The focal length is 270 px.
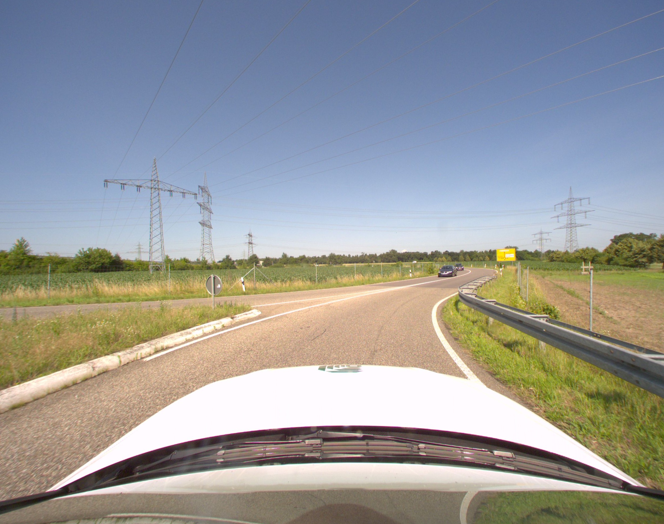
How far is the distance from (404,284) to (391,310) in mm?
13060

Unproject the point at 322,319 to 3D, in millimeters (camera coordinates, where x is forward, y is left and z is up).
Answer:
(7590, 262, -1642)

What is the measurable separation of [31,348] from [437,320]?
27.5 ft

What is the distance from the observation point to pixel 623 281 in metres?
31.2

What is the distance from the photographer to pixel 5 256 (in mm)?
68678

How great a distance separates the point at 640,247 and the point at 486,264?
110ft

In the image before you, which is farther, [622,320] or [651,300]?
[651,300]

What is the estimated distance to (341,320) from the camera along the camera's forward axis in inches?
295

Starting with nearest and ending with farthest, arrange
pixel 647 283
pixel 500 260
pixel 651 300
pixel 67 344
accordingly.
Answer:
1. pixel 67 344
2. pixel 651 300
3. pixel 647 283
4. pixel 500 260

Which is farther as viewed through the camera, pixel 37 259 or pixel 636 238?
pixel 37 259

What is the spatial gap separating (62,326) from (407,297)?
465 inches

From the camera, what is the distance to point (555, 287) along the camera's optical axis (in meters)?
26.4

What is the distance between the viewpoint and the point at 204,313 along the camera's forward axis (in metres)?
7.08

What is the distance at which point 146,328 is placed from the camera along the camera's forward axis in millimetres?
5404

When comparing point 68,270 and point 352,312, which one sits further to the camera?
point 68,270

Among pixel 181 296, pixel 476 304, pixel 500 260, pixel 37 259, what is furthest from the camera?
pixel 37 259

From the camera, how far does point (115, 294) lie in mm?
14317

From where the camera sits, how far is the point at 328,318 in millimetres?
7764

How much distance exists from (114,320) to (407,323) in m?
7.09

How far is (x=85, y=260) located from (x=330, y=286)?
90.9 meters

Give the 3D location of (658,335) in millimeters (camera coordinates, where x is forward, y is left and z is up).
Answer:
(8571, -10814, -2423)

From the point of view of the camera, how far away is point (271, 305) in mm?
10989

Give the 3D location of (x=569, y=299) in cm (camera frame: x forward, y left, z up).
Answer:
(1684, -1534, -239)
